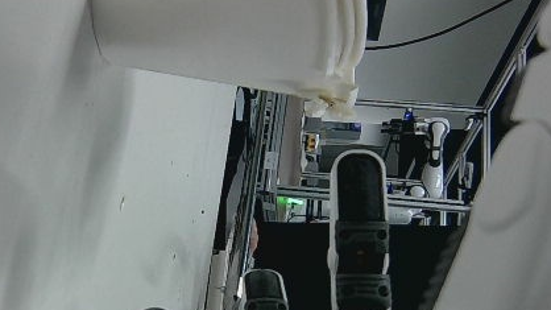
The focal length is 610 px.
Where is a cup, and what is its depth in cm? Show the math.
Pixel: (222, 15)
Opposite edges: (89, 7), (367, 22)
Apparent size = sqrt((367 - 89)^2 + (22 - 7)^2) = 278 px
True size ≈ 11.2 cm
Distance = focal length * true size / apparent size = 610 * 11.2 / 278 = 24.6 cm
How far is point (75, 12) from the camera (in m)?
0.237
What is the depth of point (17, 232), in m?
0.208
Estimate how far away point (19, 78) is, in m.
0.198
